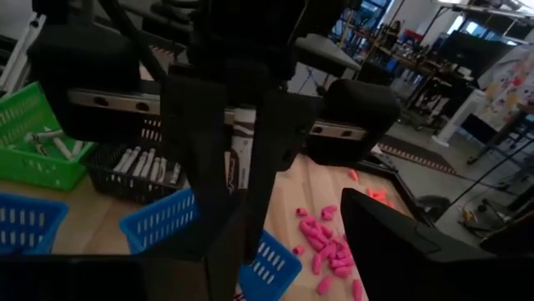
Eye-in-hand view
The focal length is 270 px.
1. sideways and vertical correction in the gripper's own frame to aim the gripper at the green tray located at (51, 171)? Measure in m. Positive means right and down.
(-0.245, 0.065)
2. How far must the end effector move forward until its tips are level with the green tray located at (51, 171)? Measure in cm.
16.5
